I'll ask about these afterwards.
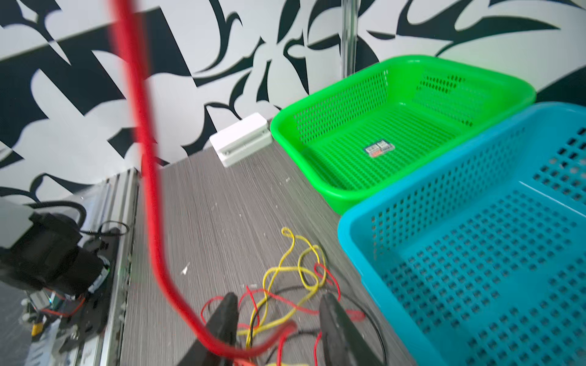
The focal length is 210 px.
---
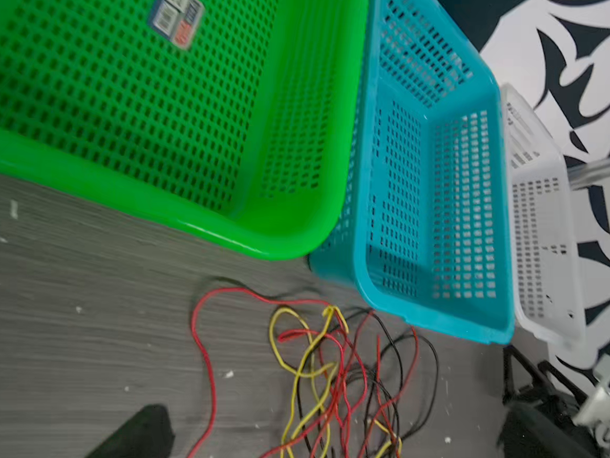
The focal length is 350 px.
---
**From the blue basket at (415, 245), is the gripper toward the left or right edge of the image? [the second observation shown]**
Left.

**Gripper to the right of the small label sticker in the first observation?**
No.

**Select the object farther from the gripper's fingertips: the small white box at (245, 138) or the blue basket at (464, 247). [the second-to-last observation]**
The small white box.

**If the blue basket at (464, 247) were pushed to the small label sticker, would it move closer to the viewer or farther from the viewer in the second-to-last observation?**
Farther.

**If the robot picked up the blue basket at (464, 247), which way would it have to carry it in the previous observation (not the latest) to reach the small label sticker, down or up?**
Up.

